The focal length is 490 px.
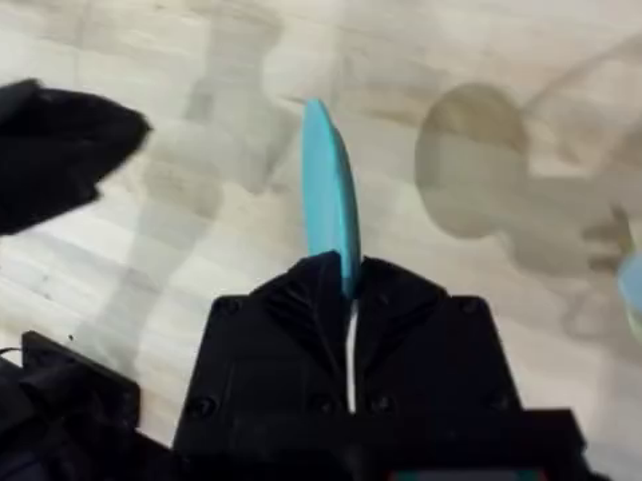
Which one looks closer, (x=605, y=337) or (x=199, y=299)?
(x=605, y=337)

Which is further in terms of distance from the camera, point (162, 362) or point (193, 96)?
point (162, 362)

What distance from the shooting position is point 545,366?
392mm

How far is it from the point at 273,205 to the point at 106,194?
0.219 meters

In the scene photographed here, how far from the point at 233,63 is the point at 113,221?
24.1 cm

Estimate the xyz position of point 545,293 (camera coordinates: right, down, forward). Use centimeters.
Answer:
(17.6, 4.2, 37.7)

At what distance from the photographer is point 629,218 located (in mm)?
338

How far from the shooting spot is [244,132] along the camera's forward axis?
46.4 cm

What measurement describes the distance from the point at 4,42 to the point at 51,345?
14.86 inches

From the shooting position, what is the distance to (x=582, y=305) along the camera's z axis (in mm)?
367

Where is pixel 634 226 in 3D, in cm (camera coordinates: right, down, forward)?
(22.0, -1.0, 33.2)

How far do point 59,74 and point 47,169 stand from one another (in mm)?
352

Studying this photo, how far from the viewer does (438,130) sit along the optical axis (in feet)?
1.256

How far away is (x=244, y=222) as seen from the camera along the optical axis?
488 mm

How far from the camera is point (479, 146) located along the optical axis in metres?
0.372

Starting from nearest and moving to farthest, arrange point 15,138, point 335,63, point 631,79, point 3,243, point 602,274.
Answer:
point 15,138 → point 631,79 → point 602,274 → point 335,63 → point 3,243

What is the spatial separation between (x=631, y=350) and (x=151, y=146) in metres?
0.476

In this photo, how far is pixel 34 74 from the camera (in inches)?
22.46

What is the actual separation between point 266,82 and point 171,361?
13.38 inches

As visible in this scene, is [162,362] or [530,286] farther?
[162,362]

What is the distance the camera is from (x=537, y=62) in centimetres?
34.0

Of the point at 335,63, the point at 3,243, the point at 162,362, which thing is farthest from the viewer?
the point at 3,243

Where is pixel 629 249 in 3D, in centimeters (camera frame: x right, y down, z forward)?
(22.3, 0.6, 34.3)
